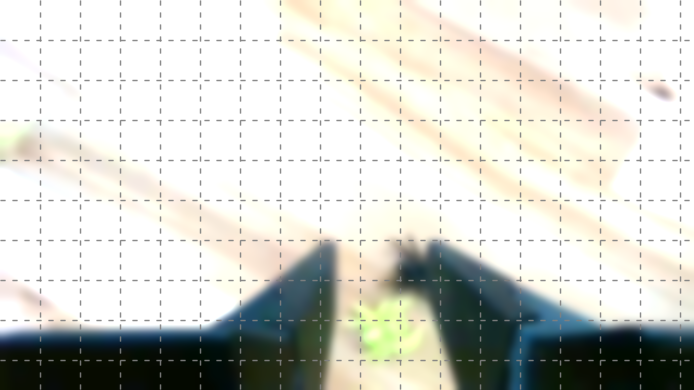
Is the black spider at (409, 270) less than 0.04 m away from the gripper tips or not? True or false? false
